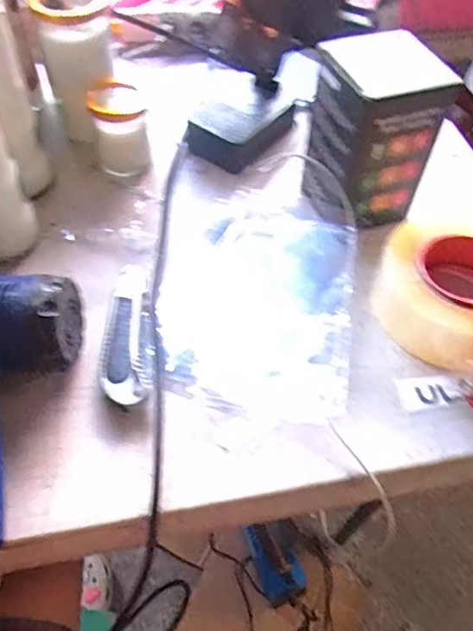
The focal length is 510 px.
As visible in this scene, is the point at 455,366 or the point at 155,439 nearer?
the point at 155,439

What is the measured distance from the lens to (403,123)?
412 mm

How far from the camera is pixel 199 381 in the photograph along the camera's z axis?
1.306 ft

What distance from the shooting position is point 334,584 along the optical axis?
97.3 cm

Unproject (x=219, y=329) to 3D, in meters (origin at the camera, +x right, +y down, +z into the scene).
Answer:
(-0.014, 0.012, 0.426)

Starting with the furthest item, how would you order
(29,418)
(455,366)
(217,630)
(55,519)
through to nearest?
(217,630), (455,366), (29,418), (55,519)

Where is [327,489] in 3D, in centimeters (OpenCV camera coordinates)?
(6.5, 12.4, 36.3)

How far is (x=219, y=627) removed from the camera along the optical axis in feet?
3.099

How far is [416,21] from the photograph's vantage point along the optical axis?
30.38 inches

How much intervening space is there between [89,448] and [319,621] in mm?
786

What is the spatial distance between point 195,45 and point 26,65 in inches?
8.82

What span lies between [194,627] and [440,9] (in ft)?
3.694

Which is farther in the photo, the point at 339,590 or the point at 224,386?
the point at 339,590

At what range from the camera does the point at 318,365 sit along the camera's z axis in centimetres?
39.8

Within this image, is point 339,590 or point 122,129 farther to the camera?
point 339,590

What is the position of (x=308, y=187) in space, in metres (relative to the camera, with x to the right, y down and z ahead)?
(0.073, -0.129, 0.514)

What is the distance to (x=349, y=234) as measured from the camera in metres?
0.454

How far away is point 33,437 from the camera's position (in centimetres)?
36.7

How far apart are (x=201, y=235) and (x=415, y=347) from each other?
22.0 centimetres

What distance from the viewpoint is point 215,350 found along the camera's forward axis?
415 millimetres

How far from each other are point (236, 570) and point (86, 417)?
746 millimetres

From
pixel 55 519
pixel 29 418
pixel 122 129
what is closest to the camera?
pixel 55 519
